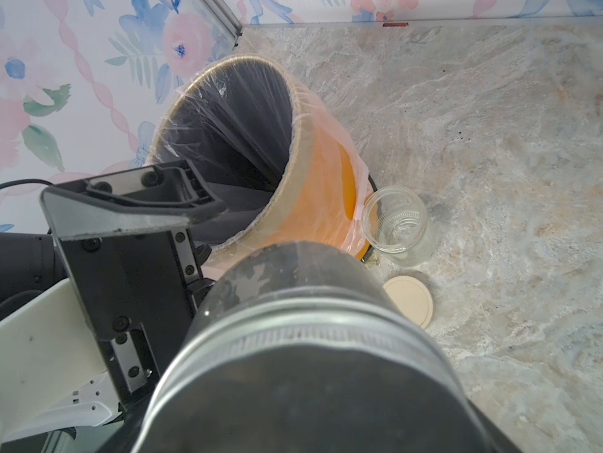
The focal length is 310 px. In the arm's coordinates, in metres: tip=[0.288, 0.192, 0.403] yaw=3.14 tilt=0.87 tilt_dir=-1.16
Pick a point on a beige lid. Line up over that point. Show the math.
Beige lid: pixel (410, 295)
Going straight down, the gripper lands at: (439, 357)
Offset right in the image ~ -0.031 m
Offset up in the image ~ 0.080 m
Image right, in the arm's axes = (cos(yaw), sin(yaw)) = (cos(3.14), sin(3.14)) = (-1.000, 0.002)
Image up, in the arm's axes = (-sin(yaw), cos(yaw)) = (-0.002, -1.000)
Move = offset right * image right + offset up * image up = -0.031 * (-1.000, 0.002) + 0.080 * (-0.002, -1.000) = (0.031, -0.080) m
New position = tip + move = (0.288, 0.192) + (0.031, -0.080) = (0.319, 0.112) m
Distance to move = sqrt(0.031**2 + (-0.080)**2) = 0.086 m
Lined up to begin with (within 0.02 m)? 0.086 >= 0.02, so no
